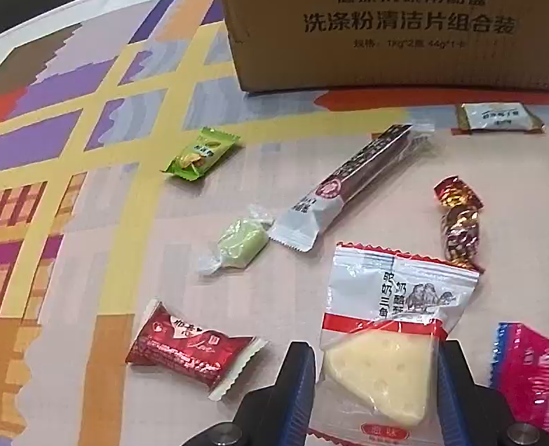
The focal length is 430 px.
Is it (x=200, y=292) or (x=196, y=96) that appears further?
(x=196, y=96)

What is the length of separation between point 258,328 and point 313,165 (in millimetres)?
105

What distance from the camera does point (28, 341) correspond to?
0.22 metres

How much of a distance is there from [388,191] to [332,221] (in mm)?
36

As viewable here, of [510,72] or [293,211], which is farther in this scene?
[510,72]

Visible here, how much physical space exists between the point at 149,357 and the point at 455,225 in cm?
15.4

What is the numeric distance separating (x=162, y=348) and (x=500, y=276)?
16.0 centimetres

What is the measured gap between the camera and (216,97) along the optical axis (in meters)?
0.32

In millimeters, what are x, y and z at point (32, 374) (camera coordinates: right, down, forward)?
(-141, 80, 205)

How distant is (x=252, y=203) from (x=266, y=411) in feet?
0.54

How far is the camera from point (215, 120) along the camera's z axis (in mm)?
302

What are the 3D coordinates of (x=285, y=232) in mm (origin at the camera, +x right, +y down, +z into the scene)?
(5, 5, 221)

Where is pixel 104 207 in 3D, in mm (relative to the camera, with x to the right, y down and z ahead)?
(-114, -11, 272)

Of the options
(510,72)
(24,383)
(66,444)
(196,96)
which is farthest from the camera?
(196,96)

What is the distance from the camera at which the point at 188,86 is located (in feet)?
1.12

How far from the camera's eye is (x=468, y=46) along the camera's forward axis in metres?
0.24

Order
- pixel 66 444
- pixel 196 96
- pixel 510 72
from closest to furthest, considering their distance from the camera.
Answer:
1. pixel 66 444
2. pixel 510 72
3. pixel 196 96

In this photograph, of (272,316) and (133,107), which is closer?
(272,316)

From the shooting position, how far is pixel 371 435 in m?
0.11

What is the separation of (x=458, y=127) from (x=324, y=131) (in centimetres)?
8.5

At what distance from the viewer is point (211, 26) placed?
1.360 ft

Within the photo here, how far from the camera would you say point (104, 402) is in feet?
0.61

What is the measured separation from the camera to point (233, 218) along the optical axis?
9.48 inches
